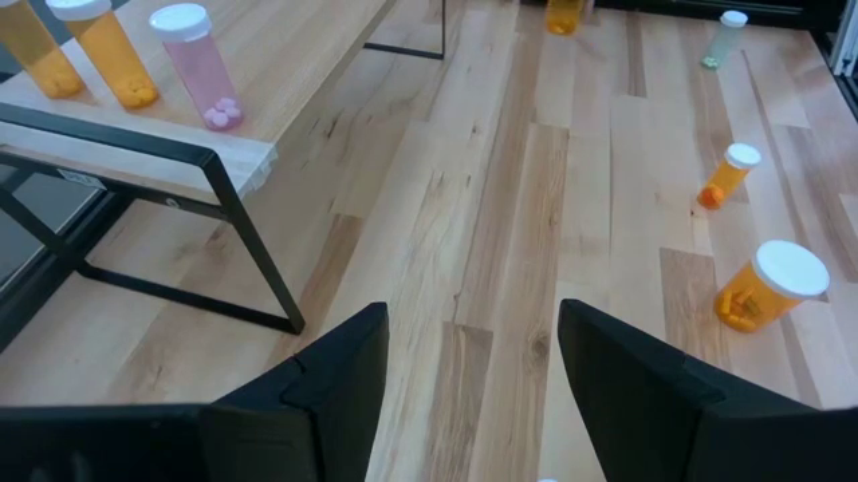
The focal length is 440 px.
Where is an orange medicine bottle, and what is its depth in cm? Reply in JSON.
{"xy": [743, 155], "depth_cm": 37.1}
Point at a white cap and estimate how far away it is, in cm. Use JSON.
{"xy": [791, 269], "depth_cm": 29.6}
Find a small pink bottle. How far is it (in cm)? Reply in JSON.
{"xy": [180, 22], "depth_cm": 20.7}
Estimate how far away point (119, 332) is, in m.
0.335
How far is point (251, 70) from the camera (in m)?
0.289
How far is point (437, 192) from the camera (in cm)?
42.6
